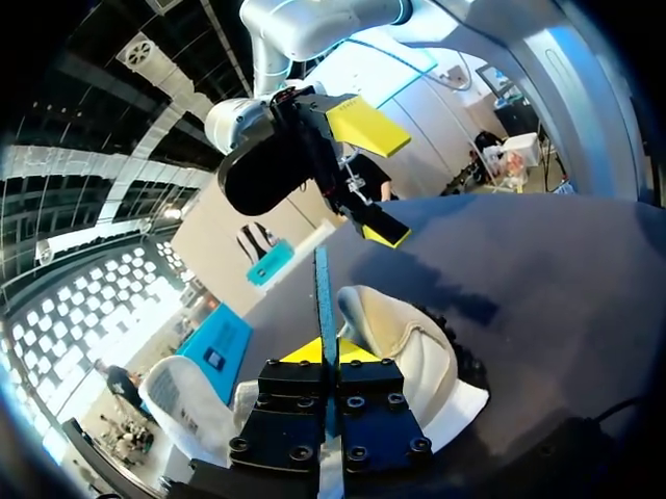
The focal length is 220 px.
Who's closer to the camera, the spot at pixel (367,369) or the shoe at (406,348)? the spot at pixel (367,369)
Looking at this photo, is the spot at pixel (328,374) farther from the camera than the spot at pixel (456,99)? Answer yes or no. no
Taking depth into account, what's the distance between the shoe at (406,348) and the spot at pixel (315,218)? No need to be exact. approximately 2152 mm
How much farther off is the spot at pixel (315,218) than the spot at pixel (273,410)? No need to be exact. approximately 2142 mm
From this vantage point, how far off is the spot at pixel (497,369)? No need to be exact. approximately 111 mm
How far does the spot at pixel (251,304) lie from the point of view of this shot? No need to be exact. approximately 2544 mm
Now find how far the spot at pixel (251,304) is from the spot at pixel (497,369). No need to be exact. approximately 2724 mm
